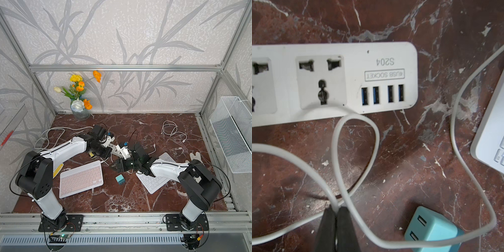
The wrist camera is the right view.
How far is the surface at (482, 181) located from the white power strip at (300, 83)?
24.3 cm
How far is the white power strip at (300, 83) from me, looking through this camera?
10.4 cm
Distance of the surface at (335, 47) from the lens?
11.2 cm
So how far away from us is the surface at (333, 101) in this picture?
11.7 cm
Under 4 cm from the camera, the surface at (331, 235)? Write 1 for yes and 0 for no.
0
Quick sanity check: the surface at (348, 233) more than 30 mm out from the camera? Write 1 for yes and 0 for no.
1
